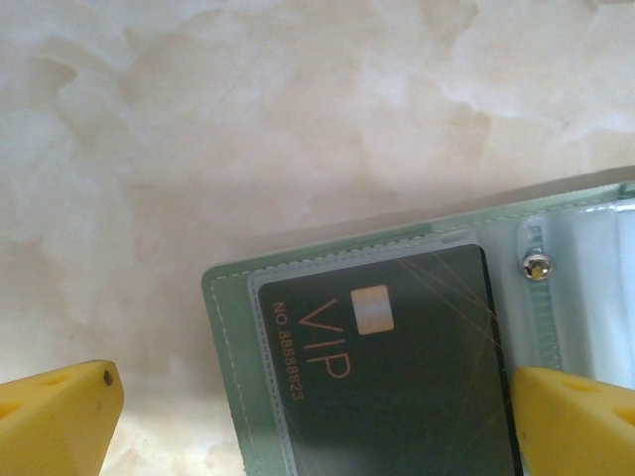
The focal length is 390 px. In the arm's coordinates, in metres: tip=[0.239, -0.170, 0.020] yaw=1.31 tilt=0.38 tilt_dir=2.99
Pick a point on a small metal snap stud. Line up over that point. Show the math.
Small metal snap stud: at (536, 264)
Going straight down, the gripper lands at: (314, 382)
Offset right in the picture ≈ 0.051 m
Offset up in the picture ≈ 0.029 m
Picture right, in the arm's axes = (cos(yaw), sin(yaw)) = (cos(1.31), sin(1.31)) = (0.258, 0.966)
Picture up, in the arm's axes = (-sin(yaw), cos(yaw)) = (-0.966, 0.258)
Move = offset right * picture right + offset up * picture up = 0.051 * (0.258, 0.966) + 0.029 * (-0.966, 0.258) = (-0.015, 0.057) m
New position = tip + move = (0.239, -0.170) + (-0.015, 0.057) = (0.224, -0.113) m
Distance to move = sqrt((-0.015)^2 + 0.057^2) = 0.059 m
Lined up to begin with (within 0.02 m)? 0.059 >= 0.02, so no
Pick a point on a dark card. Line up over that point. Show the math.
Dark card: at (397, 368)
Going straight down, the gripper lands at: (314, 382)
Offset right in the picture ≈ 0.020 m
Offset up in the picture ≈ 0.004 m
Picture right, in the arm's axes = (cos(yaw), sin(yaw)) = (cos(1.31), sin(1.31)) = (0.258, 0.966)
Picture up, in the arm's axes = (-sin(yaw), cos(yaw)) = (-0.966, 0.258)
Move = offset right * picture right + offset up * picture up = 0.020 * (0.258, 0.966) + 0.004 * (-0.966, 0.258) = (0.001, 0.020) m
New position = tip + move = (0.239, -0.170) + (0.001, 0.020) = (0.240, -0.150) m
Distance to move = sqrt(0.001^2 + 0.020^2) = 0.02002 m
Lined up to begin with (within 0.02 m)? 0.02002 >= 0.02, so no
